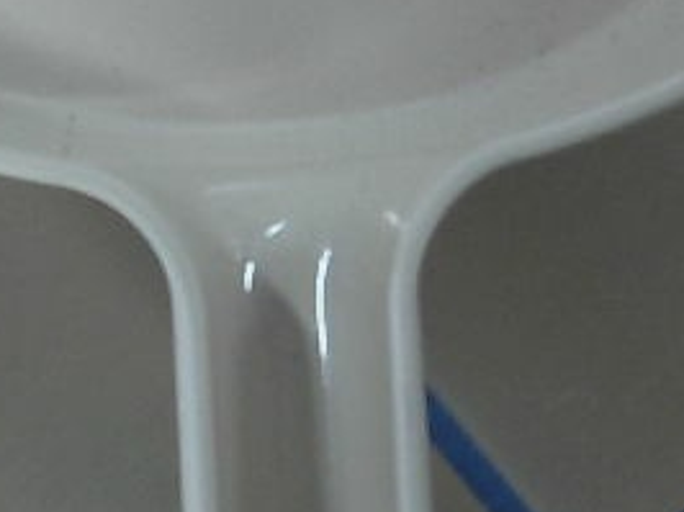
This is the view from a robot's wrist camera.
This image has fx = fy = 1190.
1. camera distance: the surface at (x=551, y=266) less than the surface at (x=250, y=495)? Yes or no?
no
2. Need depth of the surface at (x=356, y=397) from the camera. (in cm) Digits only.
14
3. Compute the depth of the surface at (x=29, y=21) in camera coordinates. (in cm) Digits only.
20
